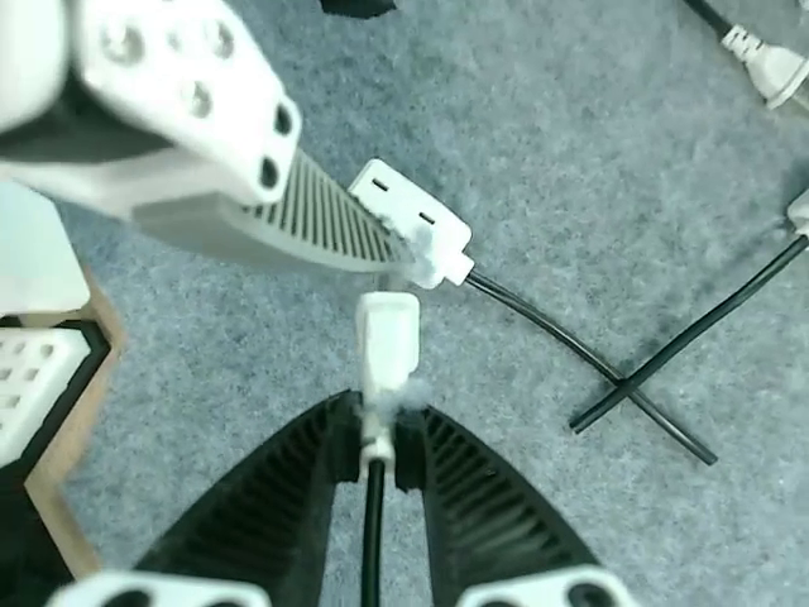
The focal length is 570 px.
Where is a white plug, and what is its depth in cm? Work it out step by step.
Location: (436, 237)
Endpoints: (354, 181), (466, 276)
Size in pixels = √((466 - 354)² + (276 - 181)²) = 147 px
Actual size ≈ 5.6 cm
Distance from the camera = focal length × actual size / size in pixels = 570 × 5.6 / 147 = 21.7 cm
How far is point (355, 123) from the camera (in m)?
0.234
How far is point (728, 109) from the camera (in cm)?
25.2
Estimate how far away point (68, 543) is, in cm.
20.8
